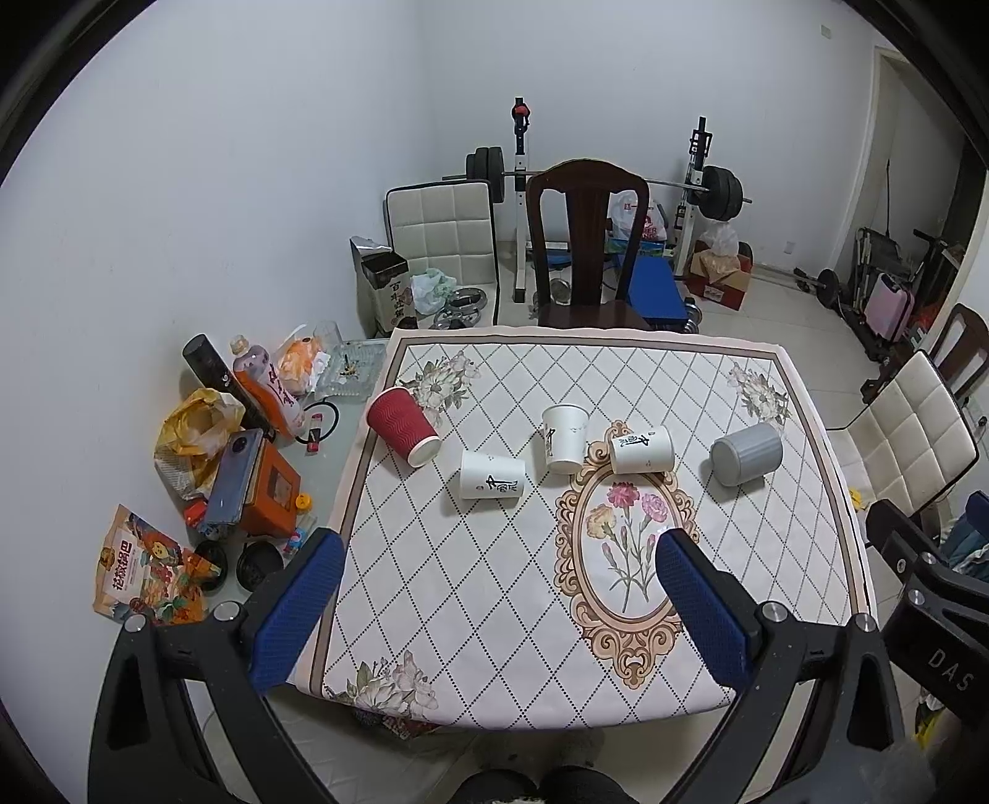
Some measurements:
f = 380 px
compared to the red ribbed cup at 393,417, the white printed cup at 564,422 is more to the right in this shot.
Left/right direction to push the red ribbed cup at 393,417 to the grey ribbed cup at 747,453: right.
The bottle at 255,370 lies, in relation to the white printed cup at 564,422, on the left side of it in the image.
